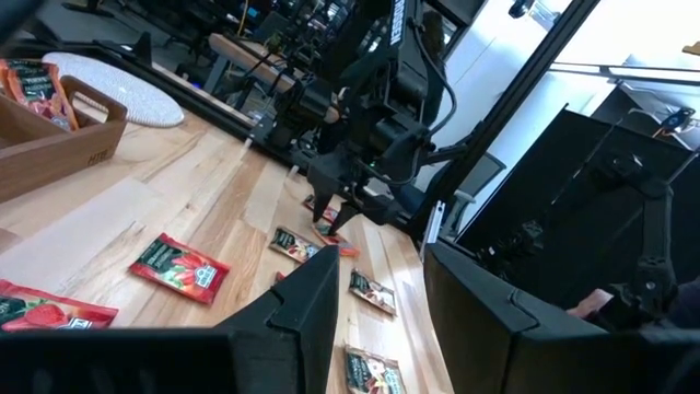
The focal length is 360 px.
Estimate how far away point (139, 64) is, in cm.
70.2
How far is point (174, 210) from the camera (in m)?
0.402
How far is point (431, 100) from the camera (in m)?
0.521
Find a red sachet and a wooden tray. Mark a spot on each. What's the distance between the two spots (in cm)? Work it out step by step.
Red sachet: at (171, 263), depth ≈ 32.7 cm
Wooden tray: at (47, 152), depth ≈ 30.0 cm
Offset in the image plane ≈ 13.6 cm
Depth offset = 32.7 - 30.0 = 2.7 cm
Straight-line distance = √(offset in the image plane² + depth offset²) = √(13.6² + 2.7²) = 13.9 cm
